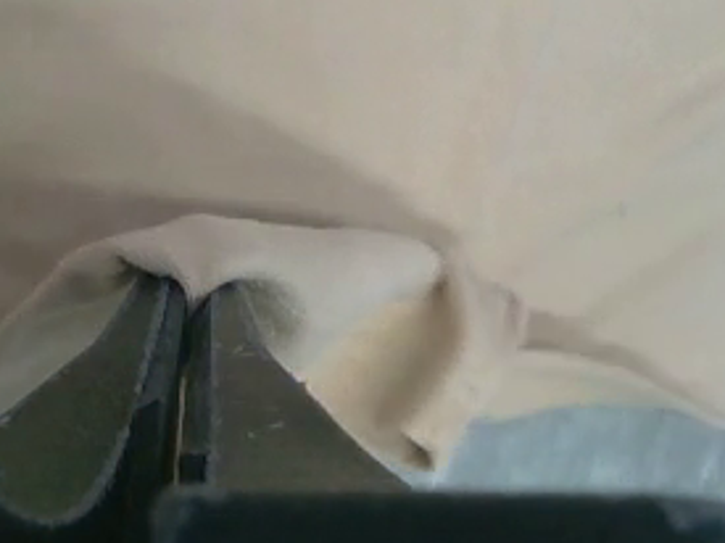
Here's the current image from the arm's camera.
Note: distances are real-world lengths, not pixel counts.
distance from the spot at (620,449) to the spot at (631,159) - 5.0 inches
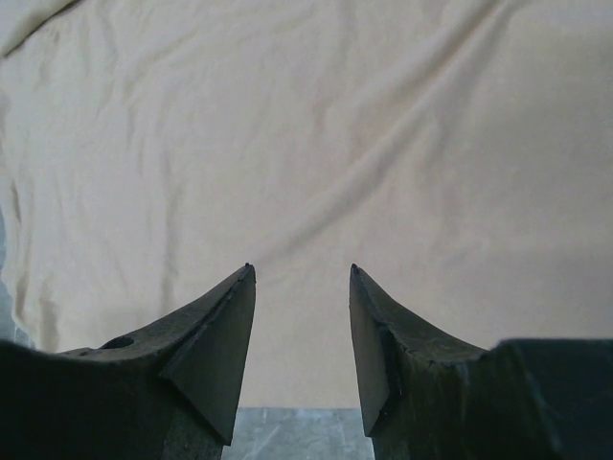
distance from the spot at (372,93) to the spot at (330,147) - 2.0 inches
